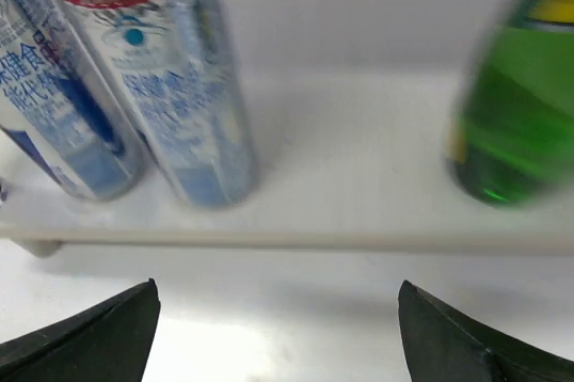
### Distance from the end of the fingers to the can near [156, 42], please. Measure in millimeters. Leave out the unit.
94

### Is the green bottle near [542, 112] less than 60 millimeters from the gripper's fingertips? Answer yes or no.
No.

